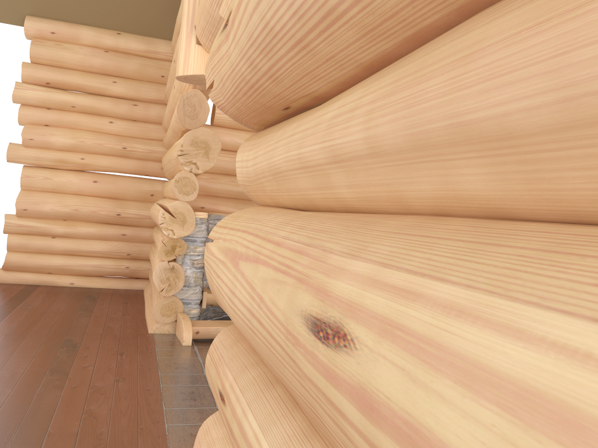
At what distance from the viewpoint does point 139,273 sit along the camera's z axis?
908cm

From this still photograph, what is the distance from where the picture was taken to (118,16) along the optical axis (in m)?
8.64

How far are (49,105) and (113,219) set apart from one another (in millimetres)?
2124

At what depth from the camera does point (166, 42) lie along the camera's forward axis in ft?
29.5

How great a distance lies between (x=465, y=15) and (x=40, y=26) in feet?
30.1

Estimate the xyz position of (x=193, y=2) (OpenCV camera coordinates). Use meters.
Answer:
(-0.82, -1.71, 3.99)

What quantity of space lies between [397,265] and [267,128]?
1.58 meters

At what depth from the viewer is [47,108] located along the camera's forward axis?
857 centimetres

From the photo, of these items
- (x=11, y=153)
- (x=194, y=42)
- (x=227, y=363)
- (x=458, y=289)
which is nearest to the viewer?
(x=458, y=289)

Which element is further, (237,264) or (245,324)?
(237,264)

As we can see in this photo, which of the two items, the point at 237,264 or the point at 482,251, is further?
the point at 237,264

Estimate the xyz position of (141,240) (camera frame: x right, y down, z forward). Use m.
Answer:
(-2.76, 0.28, 9.09)

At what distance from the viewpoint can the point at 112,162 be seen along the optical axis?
29.2 feet

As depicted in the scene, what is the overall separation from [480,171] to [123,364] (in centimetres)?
492

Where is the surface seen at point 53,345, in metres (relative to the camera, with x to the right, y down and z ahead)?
(-2.56, 1.26, 5.39)

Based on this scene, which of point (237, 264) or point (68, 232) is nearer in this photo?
point (237, 264)

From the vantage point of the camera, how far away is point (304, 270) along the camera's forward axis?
0.92 meters

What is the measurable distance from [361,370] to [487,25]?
0.47 metres

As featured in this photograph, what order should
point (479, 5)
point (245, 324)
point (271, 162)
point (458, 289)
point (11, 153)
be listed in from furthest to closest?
point (11, 153) > point (271, 162) > point (245, 324) > point (479, 5) > point (458, 289)

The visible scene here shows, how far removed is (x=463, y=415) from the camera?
1.41 ft

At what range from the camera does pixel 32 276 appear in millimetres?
8607

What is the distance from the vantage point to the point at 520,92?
0.56m

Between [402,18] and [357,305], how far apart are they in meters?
0.52
